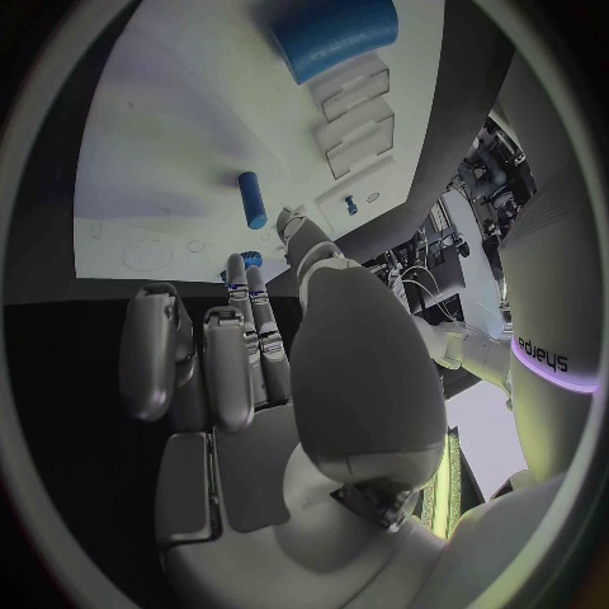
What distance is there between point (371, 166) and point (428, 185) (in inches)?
7.87

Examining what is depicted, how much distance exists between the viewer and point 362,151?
129mm

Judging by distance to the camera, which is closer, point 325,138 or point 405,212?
point 325,138

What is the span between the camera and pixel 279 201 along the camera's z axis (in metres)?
0.18

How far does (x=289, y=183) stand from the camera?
0.535 ft

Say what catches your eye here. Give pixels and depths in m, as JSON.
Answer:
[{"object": "blue peg", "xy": [253, 199], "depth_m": 0.117}]

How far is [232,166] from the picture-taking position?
0.388 feet

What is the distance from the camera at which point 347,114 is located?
96mm

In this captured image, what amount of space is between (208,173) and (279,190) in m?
0.08

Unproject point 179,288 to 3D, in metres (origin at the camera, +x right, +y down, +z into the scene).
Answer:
(-0.218, -0.022, 0.266)

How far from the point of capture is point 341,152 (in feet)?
0.41

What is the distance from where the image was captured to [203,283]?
1.011 feet

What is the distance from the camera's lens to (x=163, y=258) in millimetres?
174

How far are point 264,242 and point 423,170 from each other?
283 mm

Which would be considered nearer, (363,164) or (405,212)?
(363,164)

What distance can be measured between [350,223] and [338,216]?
0.06 metres

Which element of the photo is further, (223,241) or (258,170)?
(223,241)

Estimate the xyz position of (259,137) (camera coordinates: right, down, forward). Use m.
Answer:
(-0.031, -0.102, 0.105)
